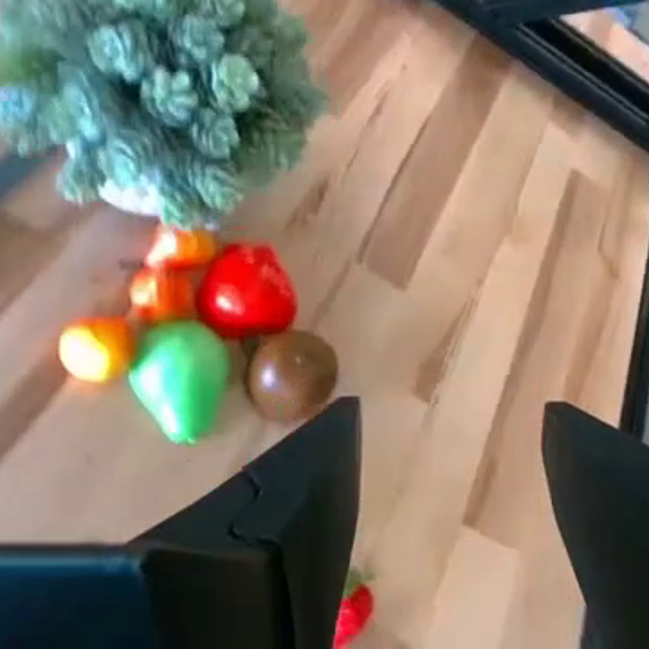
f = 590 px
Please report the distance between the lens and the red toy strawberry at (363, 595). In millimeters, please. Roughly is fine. Roughly 280 mm.
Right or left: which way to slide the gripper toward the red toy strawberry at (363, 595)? Left.
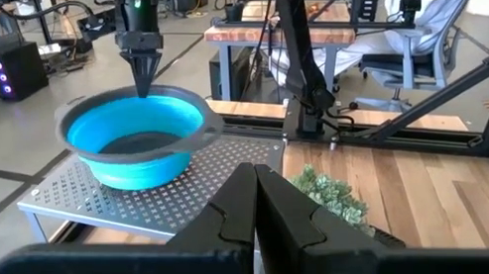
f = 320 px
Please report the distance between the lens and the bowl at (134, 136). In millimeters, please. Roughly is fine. Roughly 504 mm.
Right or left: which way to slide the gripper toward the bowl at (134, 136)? Left.
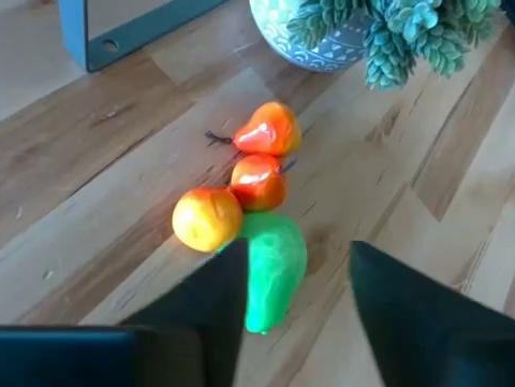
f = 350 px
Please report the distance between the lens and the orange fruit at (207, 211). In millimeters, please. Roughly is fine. Roughly 157 mm.
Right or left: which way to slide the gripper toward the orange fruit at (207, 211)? Left.
